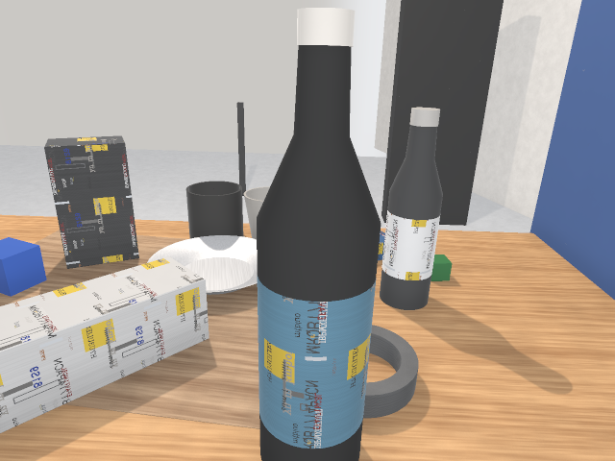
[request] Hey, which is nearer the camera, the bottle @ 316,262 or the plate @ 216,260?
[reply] The bottle
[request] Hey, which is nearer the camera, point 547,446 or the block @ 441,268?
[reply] Point 547,446
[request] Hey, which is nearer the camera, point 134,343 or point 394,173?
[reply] Point 134,343
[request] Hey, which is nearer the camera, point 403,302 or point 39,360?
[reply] Point 39,360
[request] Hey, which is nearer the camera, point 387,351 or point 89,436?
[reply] Point 89,436
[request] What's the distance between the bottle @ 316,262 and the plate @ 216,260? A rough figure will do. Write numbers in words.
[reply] Sixteen inches
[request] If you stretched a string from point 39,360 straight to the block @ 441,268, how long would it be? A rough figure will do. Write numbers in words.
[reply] Eighteen inches
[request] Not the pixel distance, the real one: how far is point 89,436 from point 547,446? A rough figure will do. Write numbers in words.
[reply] Fourteen inches
